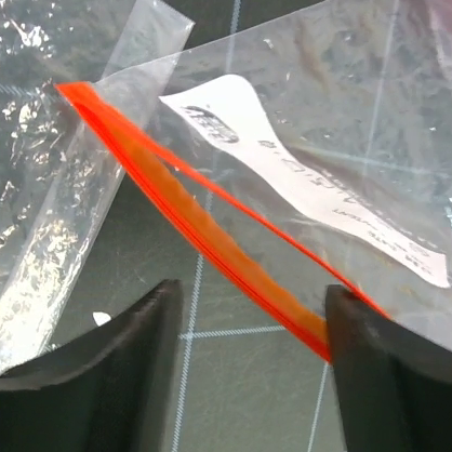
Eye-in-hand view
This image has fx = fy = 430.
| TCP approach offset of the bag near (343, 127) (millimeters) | 129 |
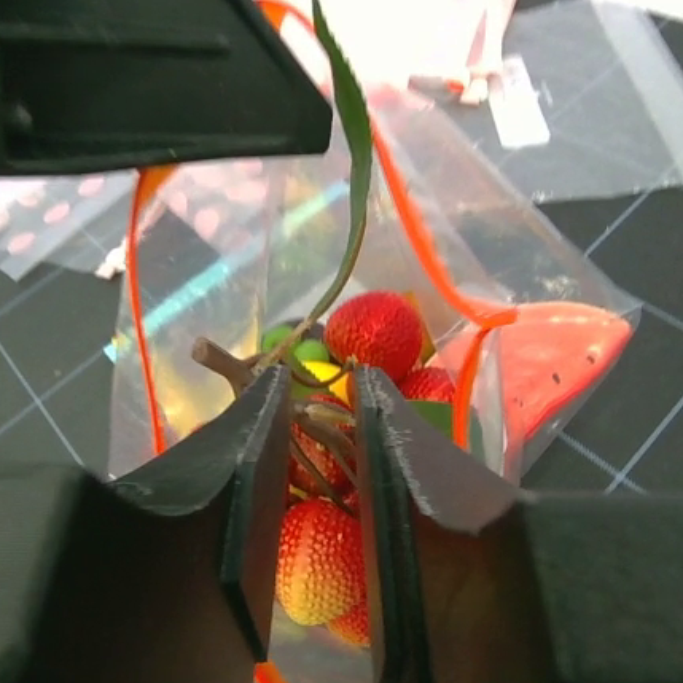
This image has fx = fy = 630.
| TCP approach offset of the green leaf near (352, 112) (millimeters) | 47 |
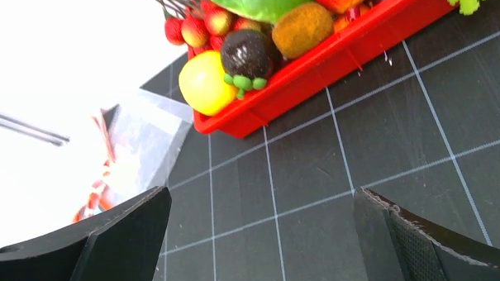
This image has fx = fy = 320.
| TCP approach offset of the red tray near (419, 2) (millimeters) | 247 |
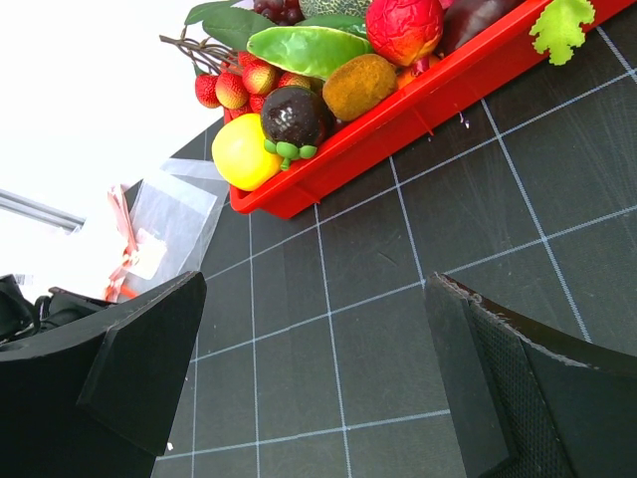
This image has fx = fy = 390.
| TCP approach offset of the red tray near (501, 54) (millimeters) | 244 |
